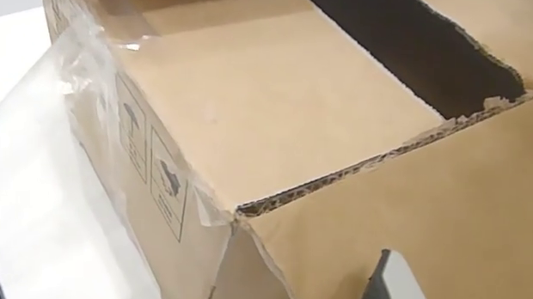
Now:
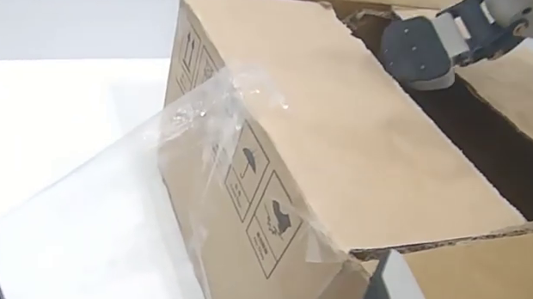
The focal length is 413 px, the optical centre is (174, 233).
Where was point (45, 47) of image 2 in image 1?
out of view
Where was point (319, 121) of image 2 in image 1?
[197, 56]
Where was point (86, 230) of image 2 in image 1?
[9, 219]
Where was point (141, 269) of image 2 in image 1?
[74, 246]
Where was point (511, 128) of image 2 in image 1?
[425, 11]
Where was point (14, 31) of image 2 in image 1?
out of view
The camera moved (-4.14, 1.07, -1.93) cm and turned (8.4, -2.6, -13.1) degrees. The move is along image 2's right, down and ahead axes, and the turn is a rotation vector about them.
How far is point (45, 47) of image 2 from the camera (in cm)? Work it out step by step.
In image 1: out of view, so can't triangulate
Depth ~ 165.2 cm
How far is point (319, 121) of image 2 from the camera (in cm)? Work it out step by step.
In image 1: (197, 56)
Lens distortion: small
Without the rotation = (197, 56) rotated by (-8.4, 2.6, 13.1) degrees = (245, 134)
Shift in x = 245 - 319 = -74 px
Pixels from centre = 245 - 174 = 71 px
Depth = (focal length * move right - pixels from centre * move ahead) / shift = (413 * (-4.14) - 71 * (-1.93)) / (-74) = (-1709.82 - (-137.03)) / (-74) = -1572.79 / (-74) = 21.3 cm
